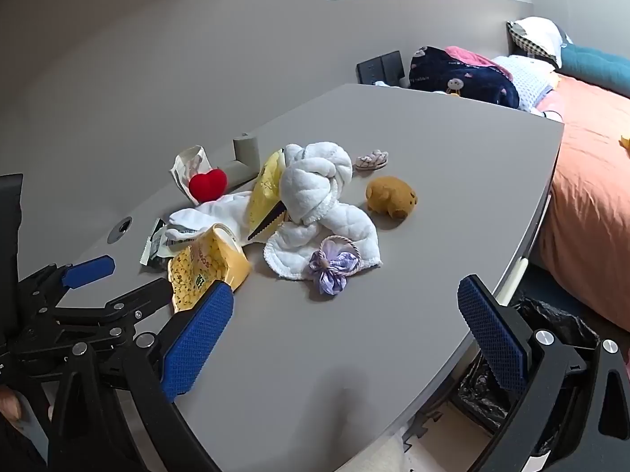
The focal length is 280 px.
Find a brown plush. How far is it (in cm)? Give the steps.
Location: (388, 194)
Endpoints: (366, 188), (415, 205)
Apparent size = √((415 − 366)² + (205 − 188)²) = 52 px
Actual size ≈ 4.6 cm
Depth = focal length × actual size / apparent size = 280 × 4.6 / 52 = 24.8 cm
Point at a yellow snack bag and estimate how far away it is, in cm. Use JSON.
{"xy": [214, 257], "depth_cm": 20.1}
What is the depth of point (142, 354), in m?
0.055
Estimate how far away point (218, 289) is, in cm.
9.6
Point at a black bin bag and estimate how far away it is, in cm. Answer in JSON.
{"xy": [477, 395], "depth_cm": 50.0}
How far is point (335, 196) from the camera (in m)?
0.234
